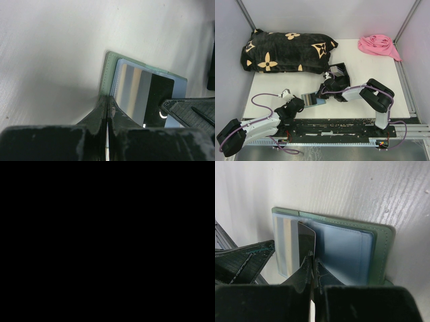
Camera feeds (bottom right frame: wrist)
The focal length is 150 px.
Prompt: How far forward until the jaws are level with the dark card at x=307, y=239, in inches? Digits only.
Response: 0.8

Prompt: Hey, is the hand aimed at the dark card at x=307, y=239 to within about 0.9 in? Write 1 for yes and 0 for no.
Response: 1

